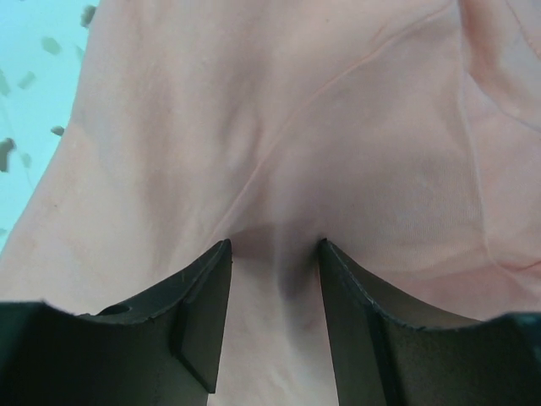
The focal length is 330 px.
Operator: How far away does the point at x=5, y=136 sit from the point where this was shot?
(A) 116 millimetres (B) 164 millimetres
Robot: (B)
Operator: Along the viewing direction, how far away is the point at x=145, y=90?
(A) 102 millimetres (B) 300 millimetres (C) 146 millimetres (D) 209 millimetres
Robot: (C)
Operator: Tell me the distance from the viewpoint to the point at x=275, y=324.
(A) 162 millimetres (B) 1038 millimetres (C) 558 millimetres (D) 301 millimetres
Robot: (A)
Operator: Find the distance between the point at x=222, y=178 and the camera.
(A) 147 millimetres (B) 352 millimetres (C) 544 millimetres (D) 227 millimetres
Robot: (A)
